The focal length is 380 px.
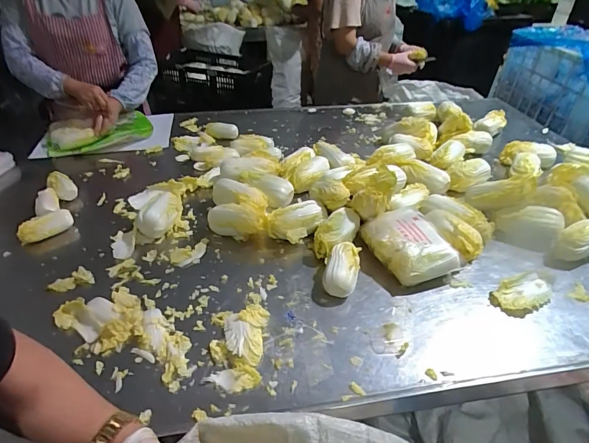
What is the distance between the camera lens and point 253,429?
44.6 centimetres

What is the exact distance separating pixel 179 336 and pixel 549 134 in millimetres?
1400

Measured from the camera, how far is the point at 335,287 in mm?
716

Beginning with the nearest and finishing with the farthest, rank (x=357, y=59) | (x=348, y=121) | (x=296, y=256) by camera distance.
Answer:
(x=296, y=256) → (x=348, y=121) → (x=357, y=59)

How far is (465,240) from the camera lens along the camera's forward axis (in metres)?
0.797

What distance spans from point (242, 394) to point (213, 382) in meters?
0.051

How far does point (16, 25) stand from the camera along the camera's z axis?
112.9 centimetres

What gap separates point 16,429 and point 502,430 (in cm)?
110.7

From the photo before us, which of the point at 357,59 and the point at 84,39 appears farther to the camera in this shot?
the point at 357,59

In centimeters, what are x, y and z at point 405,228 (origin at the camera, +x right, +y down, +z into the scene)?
(23.5, 1.5, 79.6)

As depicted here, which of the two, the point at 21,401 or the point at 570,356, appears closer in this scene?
the point at 21,401

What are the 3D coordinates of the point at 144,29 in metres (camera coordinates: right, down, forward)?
(-0.514, -0.656, 1.289)

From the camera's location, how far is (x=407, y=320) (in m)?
0.696

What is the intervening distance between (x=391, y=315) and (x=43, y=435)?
54.6cm

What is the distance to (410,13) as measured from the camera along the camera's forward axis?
6.917 ft

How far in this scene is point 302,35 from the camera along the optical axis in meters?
2.408

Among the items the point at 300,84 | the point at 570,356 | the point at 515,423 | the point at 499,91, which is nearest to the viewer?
the point at 570,356

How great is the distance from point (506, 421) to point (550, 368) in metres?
0.517

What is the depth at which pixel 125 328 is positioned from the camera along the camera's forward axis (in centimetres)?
65.4

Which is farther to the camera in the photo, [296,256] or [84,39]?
[84,39]

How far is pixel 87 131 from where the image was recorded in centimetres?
119.4

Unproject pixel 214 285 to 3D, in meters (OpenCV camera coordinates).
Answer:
(-0.161, 0.127, 0.754)

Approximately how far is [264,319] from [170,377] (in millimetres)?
180
